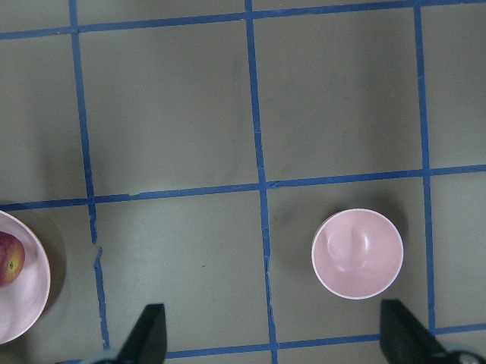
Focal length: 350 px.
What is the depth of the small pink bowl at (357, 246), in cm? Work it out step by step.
Physical size ≈ 12.1 cm
Edges: (357, 208), (357, 299)
Size in the image = 299 - 208 = 91 px
Depth = focal length * physical size / size in the image = 350 * 12.1 / 91 = 46.5 cm
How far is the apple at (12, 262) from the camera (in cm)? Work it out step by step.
Physical size ≈ 5.9 cm
Edges: (12, 236), (12, 281)
Size in the image = 281 - 236 = 45 px
Depth = focal length * physical size / size in the image = 350 * 5.9 / 45 = 45.9 cm
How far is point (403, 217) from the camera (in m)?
0.512
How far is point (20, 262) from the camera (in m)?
0.467
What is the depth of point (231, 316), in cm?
51.3
